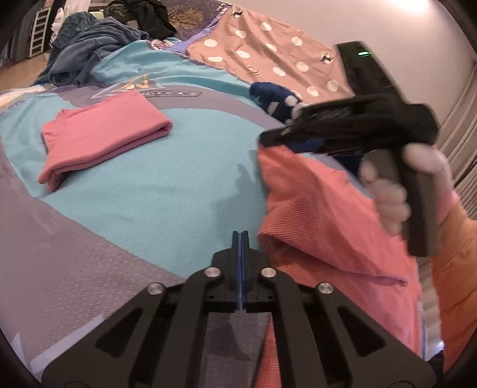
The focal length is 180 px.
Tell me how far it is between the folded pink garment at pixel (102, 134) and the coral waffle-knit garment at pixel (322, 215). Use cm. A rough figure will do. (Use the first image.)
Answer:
28
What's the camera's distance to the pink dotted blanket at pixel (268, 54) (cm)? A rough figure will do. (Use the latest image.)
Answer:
77
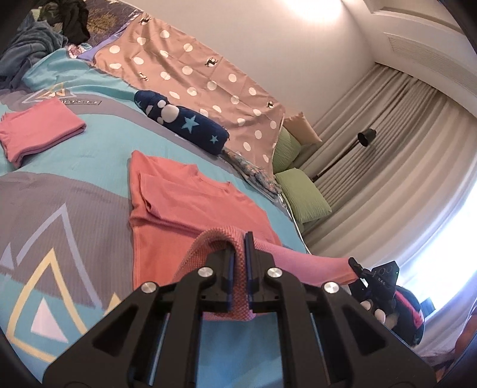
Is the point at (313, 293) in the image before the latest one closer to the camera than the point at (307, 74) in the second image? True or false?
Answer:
True.
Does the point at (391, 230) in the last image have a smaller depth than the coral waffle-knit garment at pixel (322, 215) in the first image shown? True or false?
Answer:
False.
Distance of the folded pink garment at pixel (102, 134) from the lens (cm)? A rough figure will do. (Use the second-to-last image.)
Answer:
19
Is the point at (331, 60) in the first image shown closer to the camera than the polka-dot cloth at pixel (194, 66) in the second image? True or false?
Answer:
True.
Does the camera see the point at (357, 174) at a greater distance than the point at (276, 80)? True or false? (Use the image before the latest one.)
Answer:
False.
